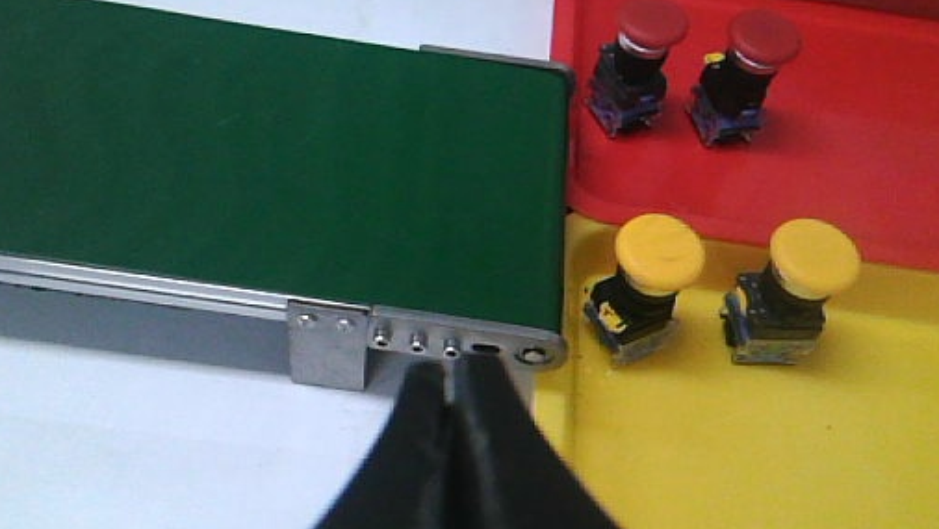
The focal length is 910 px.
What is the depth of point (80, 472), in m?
0.379
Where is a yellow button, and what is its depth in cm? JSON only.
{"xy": [659, 249], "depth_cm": 38.3}
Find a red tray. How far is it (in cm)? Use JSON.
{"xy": [906, 132], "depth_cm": 54.4}
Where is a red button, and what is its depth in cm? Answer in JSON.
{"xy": [654, 25], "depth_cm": 46.9}
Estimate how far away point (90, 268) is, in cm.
36.1
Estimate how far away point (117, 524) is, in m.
0.368
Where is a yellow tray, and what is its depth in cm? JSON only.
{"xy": [848, 498], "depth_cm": 40.1}
